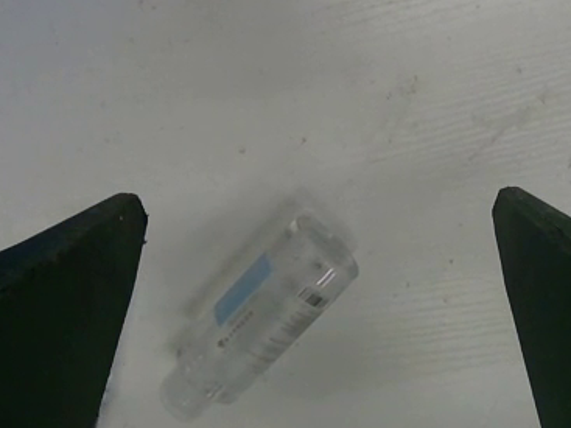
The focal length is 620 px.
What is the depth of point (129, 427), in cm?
34.1
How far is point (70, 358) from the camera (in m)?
0.11
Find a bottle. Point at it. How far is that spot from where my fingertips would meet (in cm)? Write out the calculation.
Where the fingertips would meet: at (317, 202), depth ≈ 14.9 cm
Bottle: at (307, 270), depth ≈ 28.3 cm
Ahead = object depth − fingertip depth = 28.3 − 14.9 = 13.4 cm
Right of the fingertips ≈ -0.9 cm
Down from the fingertips ≈ 4.8 cm
Straight-line distance = √(ahead² + right² + down²) = √(13.4² + (-0.9)² + 4.8²) = 14.3 cm
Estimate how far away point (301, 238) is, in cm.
28.7
